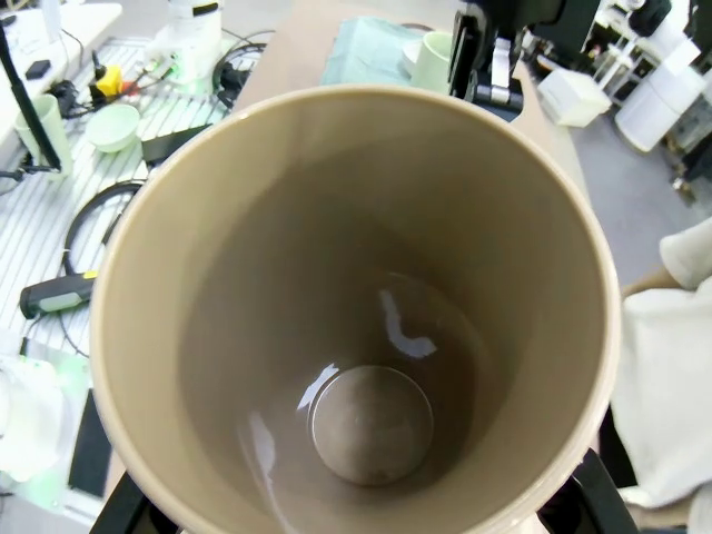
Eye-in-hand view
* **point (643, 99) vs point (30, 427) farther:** point (643, 99)
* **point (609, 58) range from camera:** 2.22 m
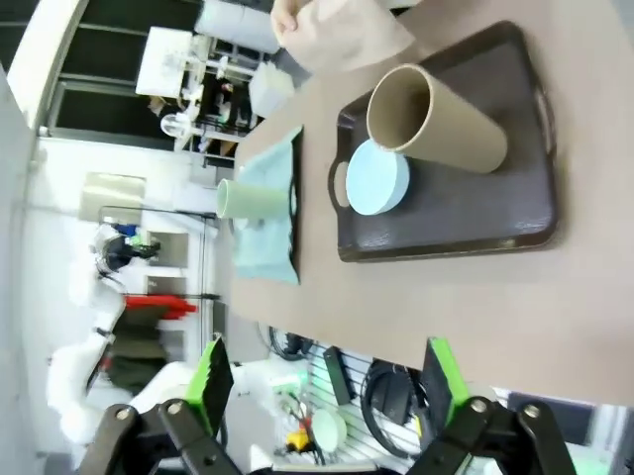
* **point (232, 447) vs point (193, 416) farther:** point (232, 447)
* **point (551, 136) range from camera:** 0.31 m
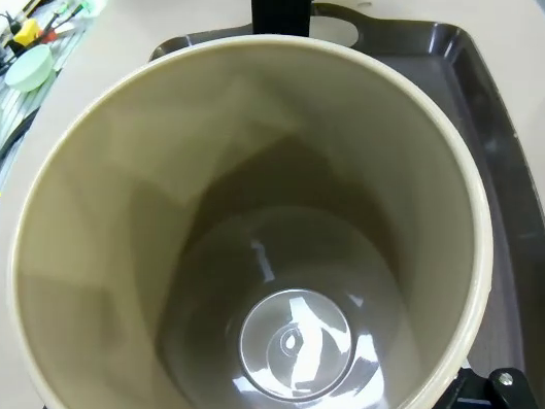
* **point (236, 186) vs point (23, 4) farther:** point (23, 4)
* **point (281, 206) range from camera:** 0.15 m
